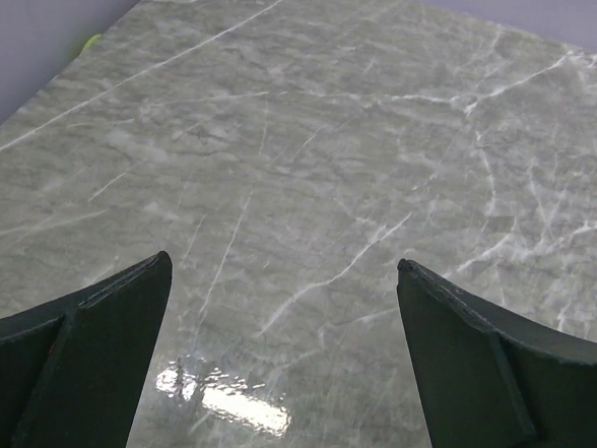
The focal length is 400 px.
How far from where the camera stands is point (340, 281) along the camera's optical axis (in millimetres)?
239

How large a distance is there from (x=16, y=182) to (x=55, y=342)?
224mm

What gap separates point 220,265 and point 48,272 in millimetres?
96

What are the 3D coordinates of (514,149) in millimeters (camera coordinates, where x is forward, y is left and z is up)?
(316, -173, 60)

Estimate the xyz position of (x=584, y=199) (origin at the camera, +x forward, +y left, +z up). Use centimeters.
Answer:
(29.5, -21.4, 1.8)

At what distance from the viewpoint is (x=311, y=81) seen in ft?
1.099

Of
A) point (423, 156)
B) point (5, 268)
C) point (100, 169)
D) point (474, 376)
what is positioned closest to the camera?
point (474, 376)

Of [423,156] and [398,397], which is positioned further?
[423,156]

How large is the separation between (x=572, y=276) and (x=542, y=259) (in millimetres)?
20

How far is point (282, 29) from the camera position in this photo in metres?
0.372

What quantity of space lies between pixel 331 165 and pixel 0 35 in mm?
253

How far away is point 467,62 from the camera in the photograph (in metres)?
0.373

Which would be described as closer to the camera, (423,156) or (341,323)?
(341,323)

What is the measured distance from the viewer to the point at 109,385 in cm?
10.3

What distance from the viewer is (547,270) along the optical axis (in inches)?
10.14

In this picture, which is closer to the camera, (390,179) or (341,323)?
(341,323)

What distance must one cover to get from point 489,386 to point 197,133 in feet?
0.851

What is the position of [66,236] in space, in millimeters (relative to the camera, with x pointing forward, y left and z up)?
(236, 139, -7)

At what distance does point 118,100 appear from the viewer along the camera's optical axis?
0.301m

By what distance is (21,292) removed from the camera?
21.6cm

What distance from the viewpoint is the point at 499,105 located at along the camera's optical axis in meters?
0.344

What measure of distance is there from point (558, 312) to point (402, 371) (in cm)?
11.0

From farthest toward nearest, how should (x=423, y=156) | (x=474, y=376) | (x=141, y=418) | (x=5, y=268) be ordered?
(x=423, y=156)
(x=5, y=268)
(x=141, y=418)
(x=474, y=376)
